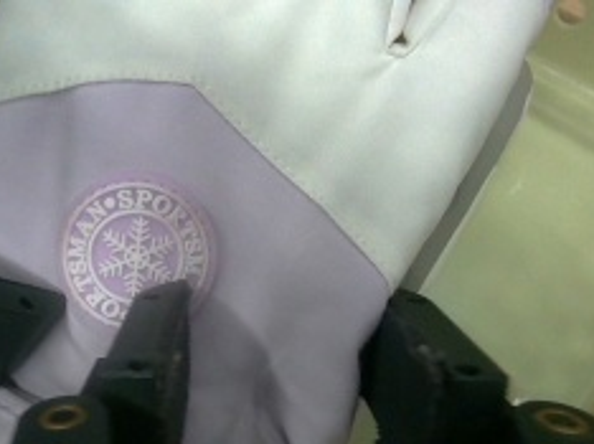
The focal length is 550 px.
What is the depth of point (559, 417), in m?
0.068
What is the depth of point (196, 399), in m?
0.093
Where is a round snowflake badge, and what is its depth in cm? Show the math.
Location: (138, 254)
Edge pixels: (63, 275), (197, 218)
Span in pixels = √((197 − 63)² + (275 − 218)²) = 146 px
True span ≈ 2.4 cm
Distance from the camera = focal length × true span ÷ span in pixels = 550 × 2.4 ÷ 146 = 9.0 cm
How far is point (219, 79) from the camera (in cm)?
8.9
